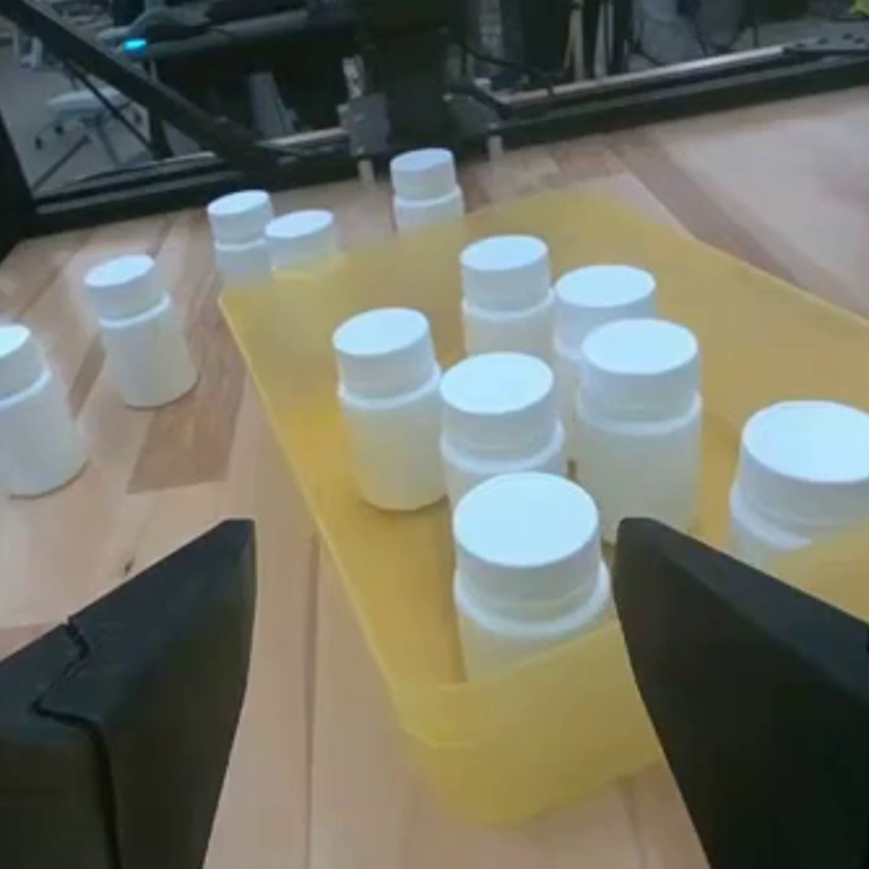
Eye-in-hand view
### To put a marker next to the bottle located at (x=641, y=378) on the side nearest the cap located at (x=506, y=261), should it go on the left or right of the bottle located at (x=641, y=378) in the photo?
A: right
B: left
B

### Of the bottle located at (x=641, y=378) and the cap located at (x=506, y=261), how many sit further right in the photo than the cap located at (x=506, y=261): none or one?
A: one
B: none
A

